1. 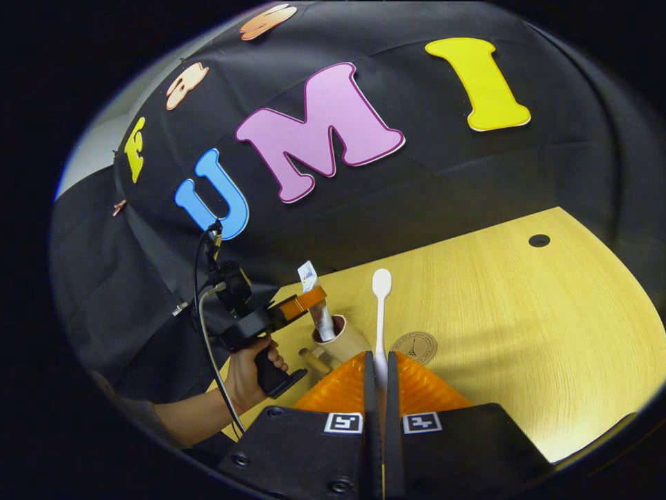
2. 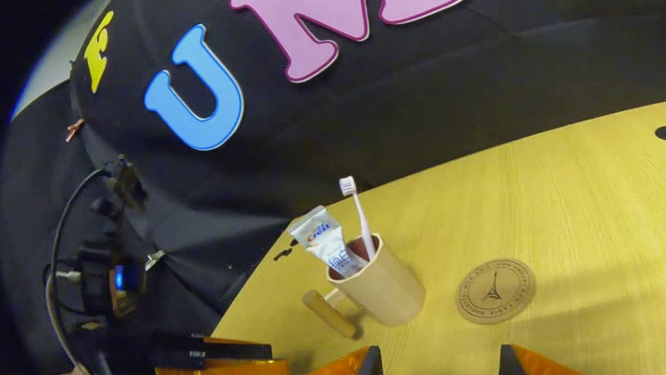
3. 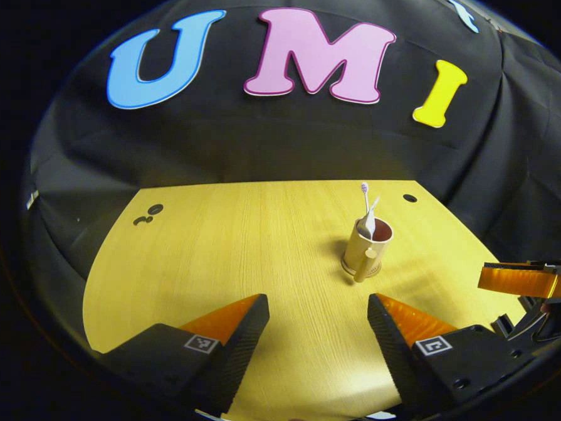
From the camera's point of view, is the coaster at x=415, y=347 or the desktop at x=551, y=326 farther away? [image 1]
coaster
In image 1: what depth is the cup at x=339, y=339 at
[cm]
34.9
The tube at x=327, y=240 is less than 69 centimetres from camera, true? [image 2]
Yep.
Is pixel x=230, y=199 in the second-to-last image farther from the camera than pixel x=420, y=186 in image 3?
Yep.
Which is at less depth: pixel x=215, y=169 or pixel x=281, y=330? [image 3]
pixel x=281, y=330
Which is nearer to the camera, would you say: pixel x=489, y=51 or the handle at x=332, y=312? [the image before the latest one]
handle at x=332, y=312
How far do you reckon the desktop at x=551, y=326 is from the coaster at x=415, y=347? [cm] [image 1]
24.0
